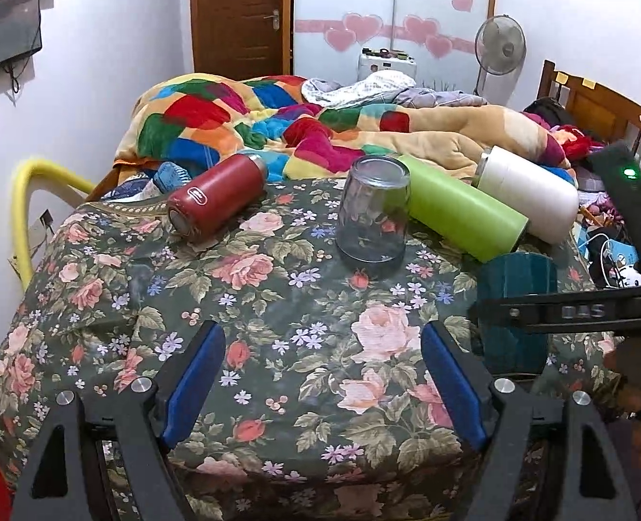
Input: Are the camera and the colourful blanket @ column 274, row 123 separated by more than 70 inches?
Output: No.
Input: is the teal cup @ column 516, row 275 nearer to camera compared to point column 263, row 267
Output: Yes.
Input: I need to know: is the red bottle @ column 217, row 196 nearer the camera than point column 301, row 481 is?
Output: No.
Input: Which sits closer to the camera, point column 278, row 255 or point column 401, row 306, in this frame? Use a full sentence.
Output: Between point column 401, row 306 and point column 278, row 255, the nearer to the camera turns out to be point column 401, row 306.
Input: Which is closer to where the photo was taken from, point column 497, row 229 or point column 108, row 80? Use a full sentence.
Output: Comparing point column 497, row 229 with point column 108, row 80, the nearer to the camera is point column 497, row 229.
